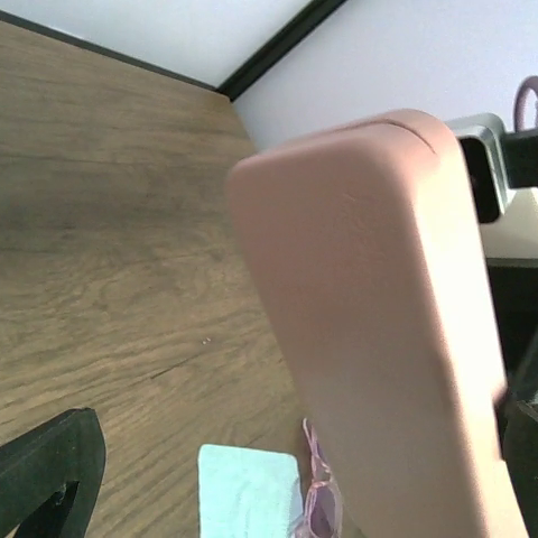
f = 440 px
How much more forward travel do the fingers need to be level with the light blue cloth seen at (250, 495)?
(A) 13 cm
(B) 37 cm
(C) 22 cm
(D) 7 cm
(C) 22 cm
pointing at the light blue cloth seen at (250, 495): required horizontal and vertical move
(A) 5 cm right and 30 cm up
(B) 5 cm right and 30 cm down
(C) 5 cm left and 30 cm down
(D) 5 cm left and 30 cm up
(C) 5 cm left and 30 cm down
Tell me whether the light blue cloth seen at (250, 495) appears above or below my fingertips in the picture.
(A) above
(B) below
(B) below
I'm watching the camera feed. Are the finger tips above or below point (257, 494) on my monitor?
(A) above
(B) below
(A) above
